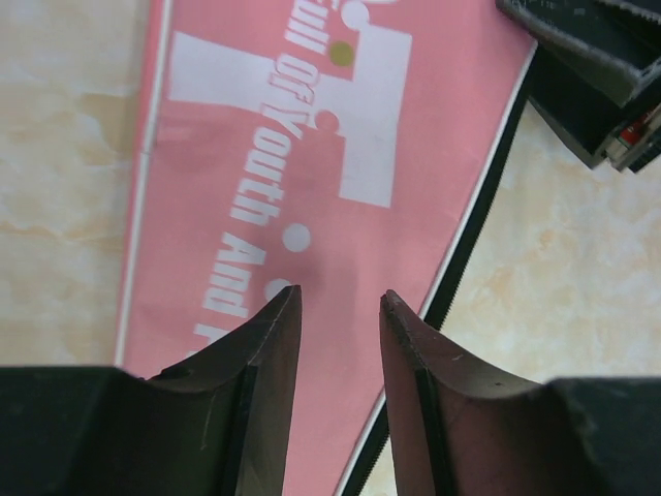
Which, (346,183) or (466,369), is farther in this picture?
(346,183)

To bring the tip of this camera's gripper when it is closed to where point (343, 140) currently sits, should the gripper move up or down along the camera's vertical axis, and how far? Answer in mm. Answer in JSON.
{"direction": "up", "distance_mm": 69}

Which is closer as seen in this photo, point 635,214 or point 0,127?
point 0,127

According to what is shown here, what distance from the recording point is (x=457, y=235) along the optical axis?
0.656 ft

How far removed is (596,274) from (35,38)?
1.193 ft

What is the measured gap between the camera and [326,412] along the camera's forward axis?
0.646ft

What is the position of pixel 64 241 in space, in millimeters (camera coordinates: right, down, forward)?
(-116, -3, 172)

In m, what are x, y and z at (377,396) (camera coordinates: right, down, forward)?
(0.021, 0.074, 0.201)

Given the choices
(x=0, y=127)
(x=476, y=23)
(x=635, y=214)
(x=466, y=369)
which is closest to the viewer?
(x=466, y=369)

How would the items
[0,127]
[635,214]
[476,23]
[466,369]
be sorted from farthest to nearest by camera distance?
[635,214]
[476,23]
[0,127]
[466,369]

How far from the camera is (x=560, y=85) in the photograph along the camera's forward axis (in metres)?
0.226

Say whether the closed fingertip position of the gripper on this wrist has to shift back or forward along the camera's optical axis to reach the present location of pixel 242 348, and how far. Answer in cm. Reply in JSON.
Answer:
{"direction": "back", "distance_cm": 5.9}

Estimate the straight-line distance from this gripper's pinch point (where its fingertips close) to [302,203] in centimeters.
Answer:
5.5

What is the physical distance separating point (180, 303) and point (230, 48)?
0.375ft

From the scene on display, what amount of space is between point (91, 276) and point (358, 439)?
0.149m

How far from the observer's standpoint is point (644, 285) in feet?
1.073

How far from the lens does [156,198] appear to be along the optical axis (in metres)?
0.174

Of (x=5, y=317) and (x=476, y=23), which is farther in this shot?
(x=476, y=23)

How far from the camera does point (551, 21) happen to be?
0.174 metres

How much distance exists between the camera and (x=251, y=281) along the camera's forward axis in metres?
0.182

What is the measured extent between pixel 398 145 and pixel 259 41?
7.7cm

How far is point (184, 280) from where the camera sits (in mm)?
178

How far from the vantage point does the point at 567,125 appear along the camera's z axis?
0.226m

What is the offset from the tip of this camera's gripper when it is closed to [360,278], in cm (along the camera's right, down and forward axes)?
(1.1, -0.5, 4.3)

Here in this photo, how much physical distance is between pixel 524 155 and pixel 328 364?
0.607 ft

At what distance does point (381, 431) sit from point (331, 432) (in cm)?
2.9

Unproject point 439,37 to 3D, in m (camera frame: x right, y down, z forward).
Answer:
(0.049, -0.100, 0.190)
